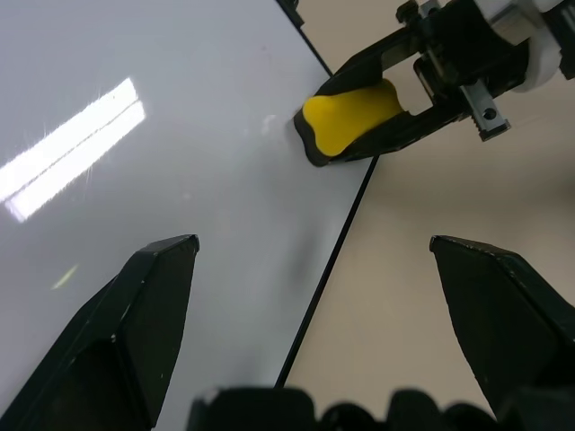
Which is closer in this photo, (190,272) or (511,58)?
(190,272)

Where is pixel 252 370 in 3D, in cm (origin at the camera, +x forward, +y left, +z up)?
(15.1, 1.5, -6.6)

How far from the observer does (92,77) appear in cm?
13.8

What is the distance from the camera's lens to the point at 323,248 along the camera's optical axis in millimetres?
205

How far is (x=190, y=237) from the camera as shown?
98 mm

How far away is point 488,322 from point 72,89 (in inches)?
6.05

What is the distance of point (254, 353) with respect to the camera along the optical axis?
0.508 ft

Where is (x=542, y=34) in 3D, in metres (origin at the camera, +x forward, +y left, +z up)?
(0.152, -0.111, 0.079)

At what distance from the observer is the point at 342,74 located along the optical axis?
0.203 meters

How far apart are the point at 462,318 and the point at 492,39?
0.455 feet

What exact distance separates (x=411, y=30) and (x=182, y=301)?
18.4cm

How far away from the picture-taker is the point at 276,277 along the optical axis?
17.6cm

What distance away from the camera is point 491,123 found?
16.8 centimetres

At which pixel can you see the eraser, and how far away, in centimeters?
(347,118), 20.4 centimeters

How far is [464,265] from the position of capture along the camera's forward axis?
86 millimetres

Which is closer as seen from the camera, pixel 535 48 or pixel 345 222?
pixel 535 48

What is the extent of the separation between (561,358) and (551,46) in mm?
155

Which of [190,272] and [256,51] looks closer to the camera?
[190,272]
